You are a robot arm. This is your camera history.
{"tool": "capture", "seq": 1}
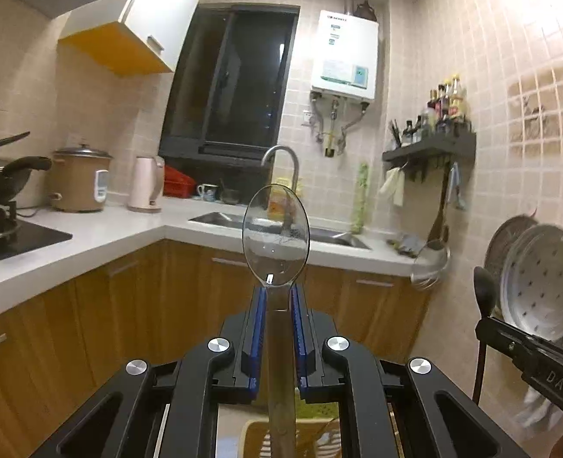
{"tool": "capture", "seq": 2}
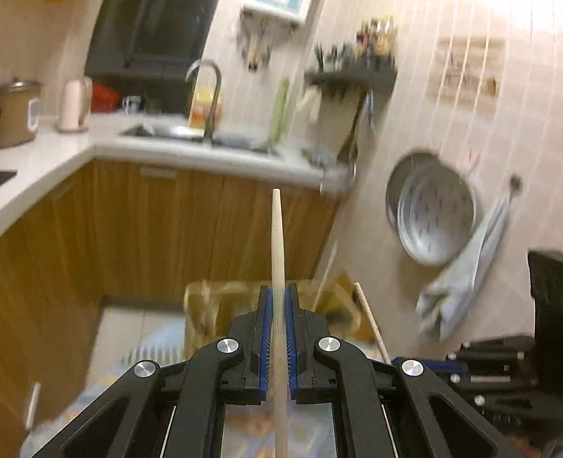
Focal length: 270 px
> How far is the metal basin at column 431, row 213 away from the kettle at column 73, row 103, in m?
1.358 metres
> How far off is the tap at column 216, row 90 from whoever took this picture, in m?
1.139 metres
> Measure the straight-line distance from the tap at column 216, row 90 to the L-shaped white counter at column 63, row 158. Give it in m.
0.805 metres
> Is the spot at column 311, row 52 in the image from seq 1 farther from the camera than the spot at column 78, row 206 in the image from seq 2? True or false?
True
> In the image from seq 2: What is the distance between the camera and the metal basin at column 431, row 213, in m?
0.672 metres
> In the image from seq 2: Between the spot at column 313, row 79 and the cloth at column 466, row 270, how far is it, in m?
1.030 metres
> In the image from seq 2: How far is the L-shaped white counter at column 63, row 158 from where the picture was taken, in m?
0.566 metres
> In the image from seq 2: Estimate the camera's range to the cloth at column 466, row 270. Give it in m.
0.470 metres
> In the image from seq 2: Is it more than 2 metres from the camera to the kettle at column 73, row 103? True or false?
False
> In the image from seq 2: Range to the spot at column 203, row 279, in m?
1.168 metres
